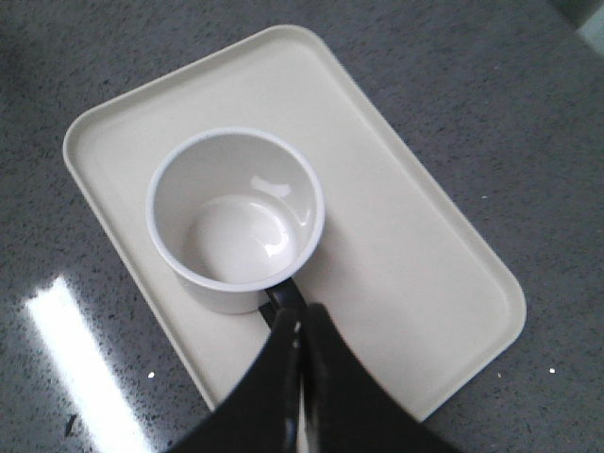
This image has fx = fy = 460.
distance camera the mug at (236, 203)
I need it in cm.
~33.5 cm
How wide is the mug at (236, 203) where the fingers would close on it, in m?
~0.094 m
